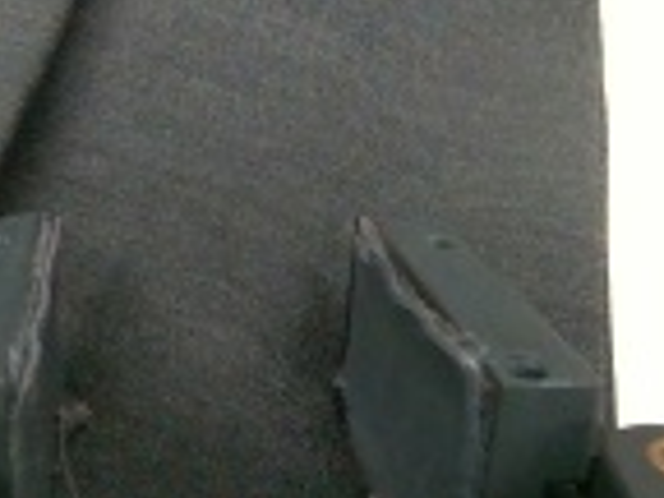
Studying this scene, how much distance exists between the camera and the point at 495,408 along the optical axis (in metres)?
0.072

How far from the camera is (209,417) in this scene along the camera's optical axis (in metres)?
0.097

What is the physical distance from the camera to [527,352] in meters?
0.075

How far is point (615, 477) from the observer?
0.070 meters

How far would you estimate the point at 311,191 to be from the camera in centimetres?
11.5

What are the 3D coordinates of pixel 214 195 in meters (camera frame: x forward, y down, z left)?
(0.113, -0.006, 0.014)

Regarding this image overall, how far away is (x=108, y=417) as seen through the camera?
9.5 cm

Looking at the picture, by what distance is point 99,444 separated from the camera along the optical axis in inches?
3.71

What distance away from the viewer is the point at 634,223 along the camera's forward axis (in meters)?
0.128

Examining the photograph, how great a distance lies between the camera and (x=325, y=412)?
0.099 m
